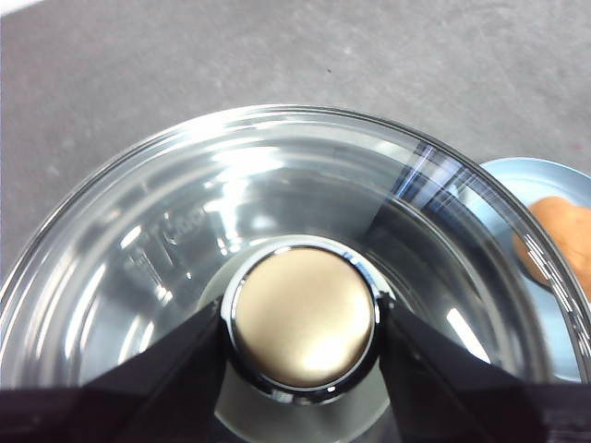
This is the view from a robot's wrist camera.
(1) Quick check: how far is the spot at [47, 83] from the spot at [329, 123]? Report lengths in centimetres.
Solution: Looks like 38.0 cm.
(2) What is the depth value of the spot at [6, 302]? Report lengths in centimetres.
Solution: Roughly 15.3 cm.
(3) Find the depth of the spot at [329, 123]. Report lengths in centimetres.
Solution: The depth is 19.2 cm.
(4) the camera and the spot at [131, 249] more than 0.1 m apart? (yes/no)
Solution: yes
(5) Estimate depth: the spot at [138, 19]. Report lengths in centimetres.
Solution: Maybe 48.8 cm.
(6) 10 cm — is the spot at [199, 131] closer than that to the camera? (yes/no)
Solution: no
